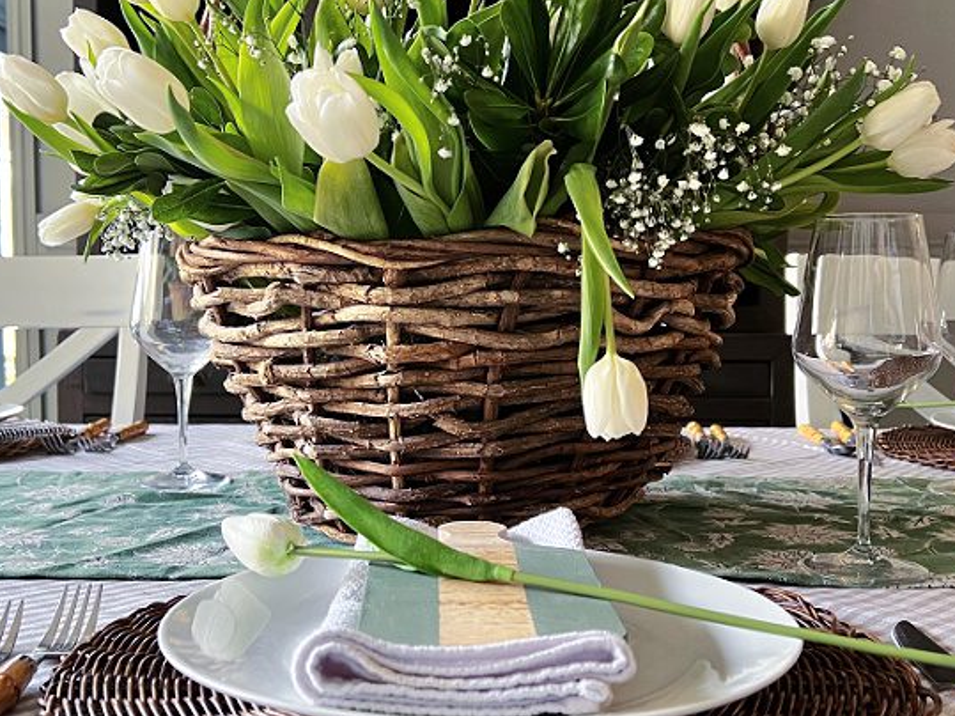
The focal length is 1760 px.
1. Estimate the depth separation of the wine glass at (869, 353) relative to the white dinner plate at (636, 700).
292 mm
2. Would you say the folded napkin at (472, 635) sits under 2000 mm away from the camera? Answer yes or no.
yes
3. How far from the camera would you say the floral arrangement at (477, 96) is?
987 mm
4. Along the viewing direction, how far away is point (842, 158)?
1161 mm
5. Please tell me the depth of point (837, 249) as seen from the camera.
1049 mm
